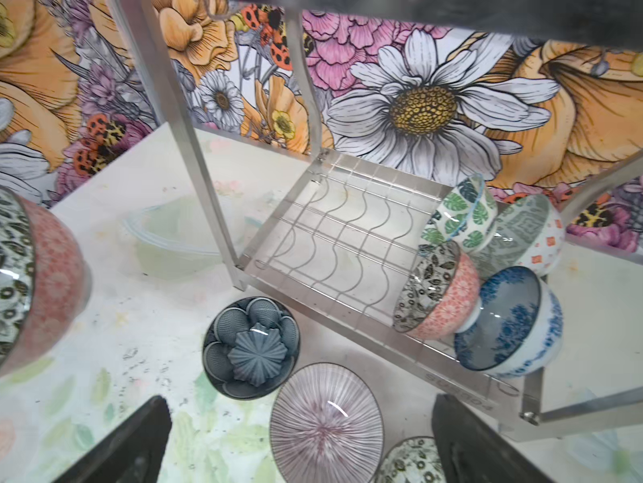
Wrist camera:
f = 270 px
Q1. I need to know which is nearer the camera, the spot at (71, 449) or the spot at (110, 125).
A1. The spot at (71, 449).

Q2. What is the distance between the camera and the spot at (463, 464)?
A2. 8 centimeters.

Q3. In terms of depth, which comes first from the camera: the spot at (552, 79) or the spot at (136, 425)?
A3. The spot at (136, 425).

Q4. depth from camera for the spot at (228, 144)
A4. 64 centimeters.

Q5. So how far away from us is the spot at (390, 456) in this picture?
A5. 25 centimeters.

